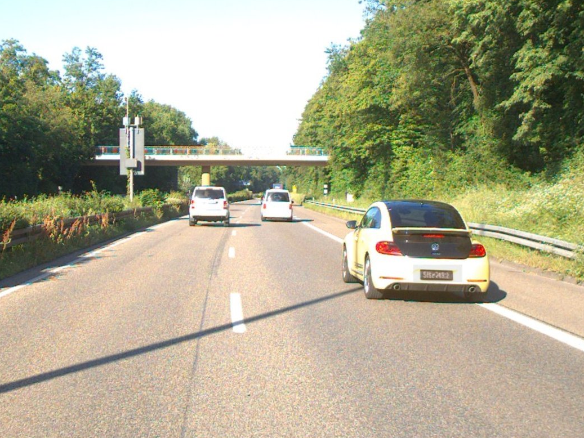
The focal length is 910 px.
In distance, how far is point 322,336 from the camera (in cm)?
1004

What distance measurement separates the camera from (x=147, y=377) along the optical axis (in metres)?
7.62

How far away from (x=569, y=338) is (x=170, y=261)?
421 inches

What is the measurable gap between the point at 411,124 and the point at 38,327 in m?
48.1

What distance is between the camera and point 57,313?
1120 centimetres

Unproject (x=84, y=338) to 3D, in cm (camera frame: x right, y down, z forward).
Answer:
(-213, 118, 924)

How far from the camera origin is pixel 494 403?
701 cm

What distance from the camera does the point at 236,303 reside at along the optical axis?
12.8m

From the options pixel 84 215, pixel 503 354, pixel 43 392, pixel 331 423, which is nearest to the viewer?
pixel 331 423

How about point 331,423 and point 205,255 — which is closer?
point 331,423

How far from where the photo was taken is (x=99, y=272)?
54.6ft

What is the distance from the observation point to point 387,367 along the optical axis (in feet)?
27.3

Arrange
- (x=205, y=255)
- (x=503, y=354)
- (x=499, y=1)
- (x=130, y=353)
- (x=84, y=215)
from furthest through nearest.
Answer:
(x=499, y=1)
(x=84, y=215)
(x=205, y=255)
(x=503, y=354)
(x=130, y=353)

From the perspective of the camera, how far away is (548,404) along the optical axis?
7064mm

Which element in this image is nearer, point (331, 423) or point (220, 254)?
point (331, 423)

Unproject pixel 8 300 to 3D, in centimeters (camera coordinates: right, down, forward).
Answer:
(-387, 107, 1219)

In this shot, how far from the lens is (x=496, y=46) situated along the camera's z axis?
3692cm

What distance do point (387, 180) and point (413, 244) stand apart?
5283 cm

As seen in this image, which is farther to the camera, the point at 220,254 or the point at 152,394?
the point at 220,254

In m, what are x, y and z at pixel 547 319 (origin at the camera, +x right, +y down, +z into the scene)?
(3.28, 1.23, 12.13)

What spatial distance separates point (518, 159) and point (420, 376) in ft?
117

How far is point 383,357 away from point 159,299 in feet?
16.3

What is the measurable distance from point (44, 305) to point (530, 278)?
997 centimetres
